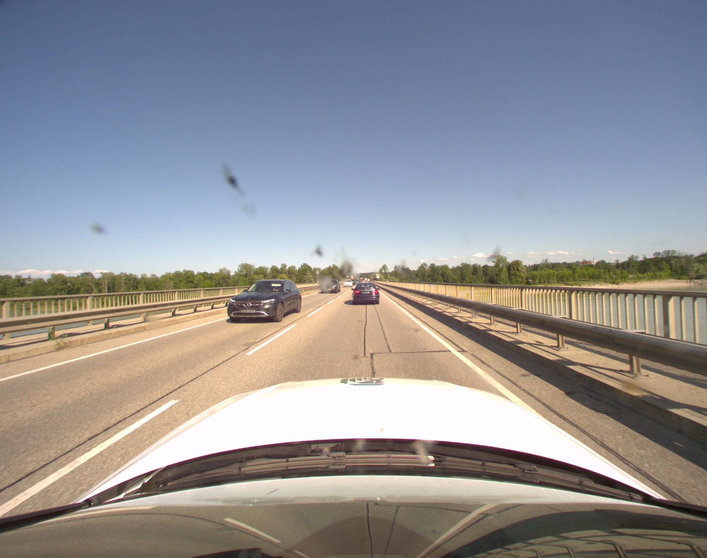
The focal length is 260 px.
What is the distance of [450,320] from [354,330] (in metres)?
3.67

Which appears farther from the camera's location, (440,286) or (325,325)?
(440,286)

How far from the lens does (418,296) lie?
18.3 m

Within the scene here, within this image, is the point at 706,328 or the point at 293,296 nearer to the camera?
the point at 706,328

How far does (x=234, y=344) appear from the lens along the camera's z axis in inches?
253

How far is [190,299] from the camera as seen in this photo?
35.9 ft

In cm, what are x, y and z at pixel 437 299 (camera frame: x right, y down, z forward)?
(365, 98, 1217)

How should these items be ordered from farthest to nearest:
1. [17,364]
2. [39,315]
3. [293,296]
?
[293,296] → [39,315] → [17,364]

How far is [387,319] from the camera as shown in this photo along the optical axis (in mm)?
10373

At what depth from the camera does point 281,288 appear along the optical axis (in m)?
12.0

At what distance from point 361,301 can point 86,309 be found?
37.1 ft

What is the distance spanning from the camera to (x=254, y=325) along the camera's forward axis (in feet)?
30.0

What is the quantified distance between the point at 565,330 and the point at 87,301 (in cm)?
1247

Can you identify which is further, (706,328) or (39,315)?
(39,315)

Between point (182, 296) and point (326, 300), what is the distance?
10.1 metres

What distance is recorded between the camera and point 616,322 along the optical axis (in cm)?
495

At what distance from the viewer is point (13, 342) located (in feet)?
19.6

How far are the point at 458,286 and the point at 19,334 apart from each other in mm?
15371

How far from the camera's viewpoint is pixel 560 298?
6409 mm

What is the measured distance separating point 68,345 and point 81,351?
71cm

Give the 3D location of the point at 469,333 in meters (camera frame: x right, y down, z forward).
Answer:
(3.10, 1.54, 7.38)

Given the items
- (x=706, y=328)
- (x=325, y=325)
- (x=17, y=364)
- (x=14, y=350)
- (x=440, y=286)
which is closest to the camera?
(x=706, y=328)

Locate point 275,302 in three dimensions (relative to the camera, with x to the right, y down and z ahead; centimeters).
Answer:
(-312, 92, 1000)
